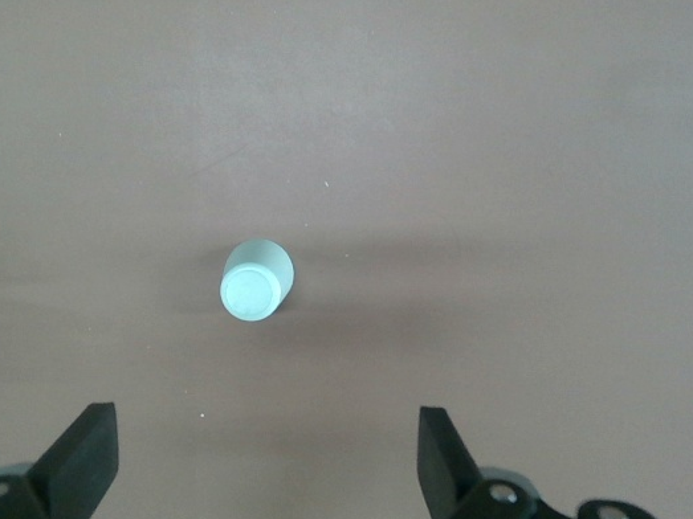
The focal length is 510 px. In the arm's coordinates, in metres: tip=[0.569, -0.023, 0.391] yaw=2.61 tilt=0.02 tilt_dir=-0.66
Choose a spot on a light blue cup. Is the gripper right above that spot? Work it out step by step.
Light blue cup: at (257, 280)
Where the gripper would land: (301, 246)
Offset right in the image ≈ -0.038 m
Offset up in the image ≈ -0.019 m
Image right, in the arm's axes = (cos(yaw), sin(yaw)) = (cos(2.61), sin(2.61)) = (-0.862, 0.507)
Image up, in the arm's axes = (-sin(yaw), cos(yaw)) = (-0.507, -0.862)
Move = offset right × image right + offset up × image up = -0.038 × (-0.862, 0.507) + (-0.019) × (-0.507, -0.862) = (0.042, -0.003) m
Goal = tip + move = (0.569, -0.023) + (0.042, -0.003) = (0.611, -0.026) m
Length of the move = √(0.042² + (-0.003)²) = 0.042 m
Lined up (within 0.02 m)? 0.042 ≥ 0.02, so no
